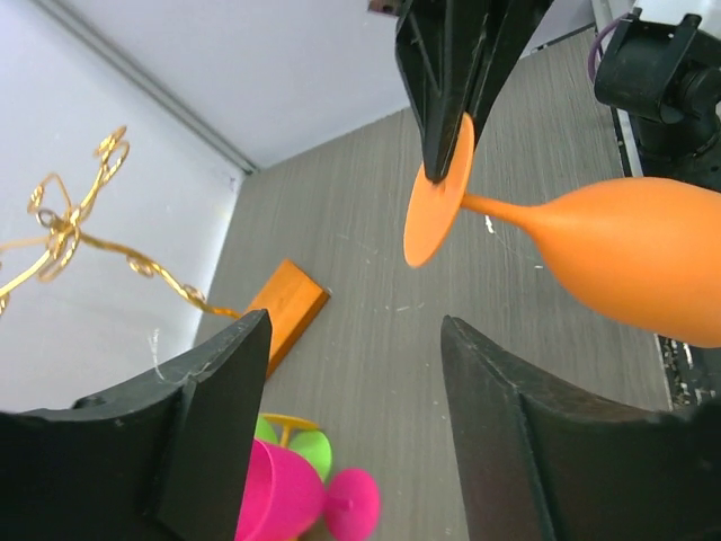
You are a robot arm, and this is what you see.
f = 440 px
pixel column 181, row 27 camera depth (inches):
29
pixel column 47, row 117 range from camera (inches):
27
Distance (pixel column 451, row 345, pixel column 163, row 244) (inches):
31
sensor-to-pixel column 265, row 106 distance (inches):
34
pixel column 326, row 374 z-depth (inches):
23
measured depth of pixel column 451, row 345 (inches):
5
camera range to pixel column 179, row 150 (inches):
35
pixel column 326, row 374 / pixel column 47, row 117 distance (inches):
24
